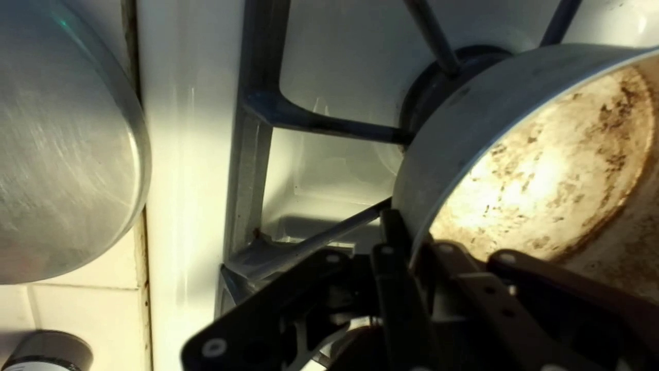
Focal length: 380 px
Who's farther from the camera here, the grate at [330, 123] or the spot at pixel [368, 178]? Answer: the spot at pixel [368, 178]
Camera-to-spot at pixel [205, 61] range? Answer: 174 millimetres
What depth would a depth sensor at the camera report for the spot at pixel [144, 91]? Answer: 177 millimetres
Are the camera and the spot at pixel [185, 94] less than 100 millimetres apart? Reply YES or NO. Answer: NO
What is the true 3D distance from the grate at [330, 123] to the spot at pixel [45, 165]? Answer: 122 millimetres
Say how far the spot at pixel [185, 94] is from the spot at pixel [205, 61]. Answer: 20 millimetres
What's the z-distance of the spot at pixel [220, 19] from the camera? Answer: 166 millimetres
